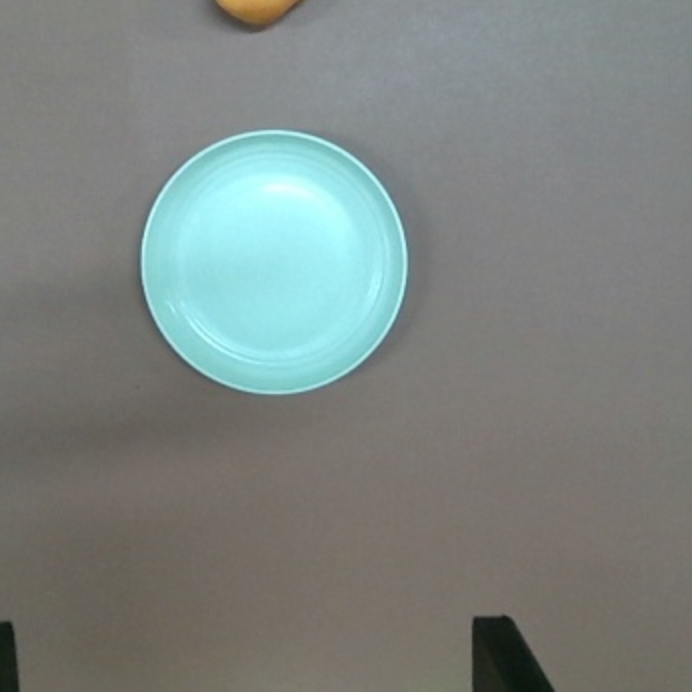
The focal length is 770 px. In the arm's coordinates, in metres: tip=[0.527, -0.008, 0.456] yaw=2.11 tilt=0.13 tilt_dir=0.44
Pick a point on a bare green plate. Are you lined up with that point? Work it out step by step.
Bare green plate: at (273, 263)
Spot straight below the gripper: (297, 267)
Gap right in the image ≈ -0.018 m
Gap up in the image ≈ 0.004 m
Image right, in the arm's axes = (cos(yaw), sin(yaw)) = (cos(2.11), sin(2.11)) = (-0.513, 0.858)
Image up, in the arm's axes = (-sin(yaw), cos(yaw)) = (-0.858, -0.513)
Move = gap right × image right + gap up × image up = -0.018 × (-0.513, 0.858) + 0.004 × (-0.858, -0.513) = (0.006, -0.017) m
New position = tip + move = (0.527, -0.008) + (0.006, -0.017) = (0.533, -0.025) m
Distance to move = √(0.006² + (-0.017)²) = 0.018 m
Lined up (within 0.02 m)? 0.018 < 0.02, so yes
